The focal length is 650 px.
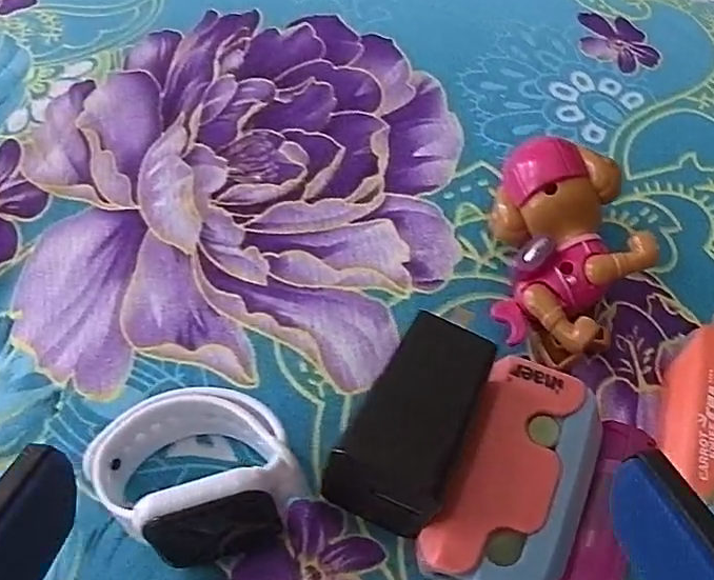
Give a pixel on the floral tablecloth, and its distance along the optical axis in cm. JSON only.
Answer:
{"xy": [157, 192], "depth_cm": 24.9}

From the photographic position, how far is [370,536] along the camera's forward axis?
0.588 ft

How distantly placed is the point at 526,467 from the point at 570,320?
5.5cm

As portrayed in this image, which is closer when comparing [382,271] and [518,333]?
[518,333]

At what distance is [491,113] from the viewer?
10.57 inches

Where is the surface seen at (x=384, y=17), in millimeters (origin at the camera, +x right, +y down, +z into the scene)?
(15, -137, 306)

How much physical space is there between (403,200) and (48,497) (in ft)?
0.59

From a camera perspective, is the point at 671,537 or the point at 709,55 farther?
the point at 709,55

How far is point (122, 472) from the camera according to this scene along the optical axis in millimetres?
184

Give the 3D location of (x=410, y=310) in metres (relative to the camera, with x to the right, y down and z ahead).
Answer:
(0.018, 0.007, 0.219)

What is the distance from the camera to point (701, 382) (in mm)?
184

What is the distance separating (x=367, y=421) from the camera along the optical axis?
0.16m

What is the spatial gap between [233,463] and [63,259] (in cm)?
10.7

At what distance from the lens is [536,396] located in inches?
7.27

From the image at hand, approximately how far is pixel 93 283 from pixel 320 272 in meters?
0.09

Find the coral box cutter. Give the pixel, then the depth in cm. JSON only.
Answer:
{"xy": [510, 493], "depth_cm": 16.8}

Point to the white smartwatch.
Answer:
[194, 479]

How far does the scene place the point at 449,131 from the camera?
264mm

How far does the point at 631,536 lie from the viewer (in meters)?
0.10

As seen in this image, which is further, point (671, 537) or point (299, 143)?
point (299, 143)
